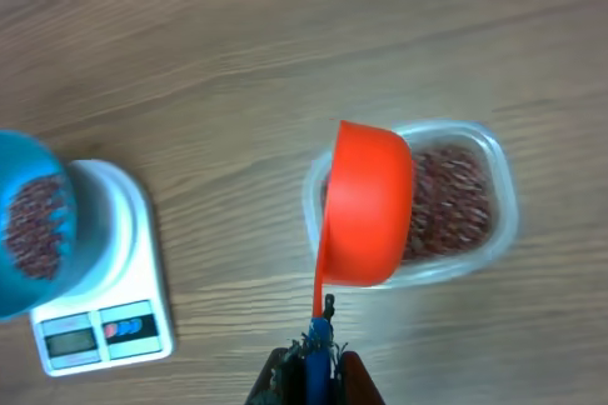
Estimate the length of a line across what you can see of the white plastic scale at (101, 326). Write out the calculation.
Real span ≈ 21.3 cm
Edges: (72, 163), (108, 367)
Apparent span = √((108 − 72)² + (367 − 163)²) = 207 px
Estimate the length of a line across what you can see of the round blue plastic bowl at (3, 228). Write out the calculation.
Real span ≈ 16.6 cm
Edges: (3, 131), (3, 318)
Apparent span = 318 − 131 = 187 px
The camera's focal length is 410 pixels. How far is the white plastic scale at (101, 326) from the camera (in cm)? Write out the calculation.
Depth = focal length × real span / apparent span = 410 × 21.3 / 207 = 42.2 cm
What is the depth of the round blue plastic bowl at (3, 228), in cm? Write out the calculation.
Depth = focal length × real span / apparent span = 410 × 16.6 / 187 = 36.4 cm
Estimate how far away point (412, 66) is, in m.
0.39
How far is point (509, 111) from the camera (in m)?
0.37
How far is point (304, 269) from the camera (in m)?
0.40
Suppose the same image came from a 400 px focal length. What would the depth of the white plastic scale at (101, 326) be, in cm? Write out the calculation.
Depth = focal length × real span / apparent span = 400 × 21.3 / 207 = 41.2 cm
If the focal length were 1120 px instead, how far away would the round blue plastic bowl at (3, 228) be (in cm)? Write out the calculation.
Depth = focal length × real span / apparent span = 1120 × 16.6 / 187 = 99.4 cm
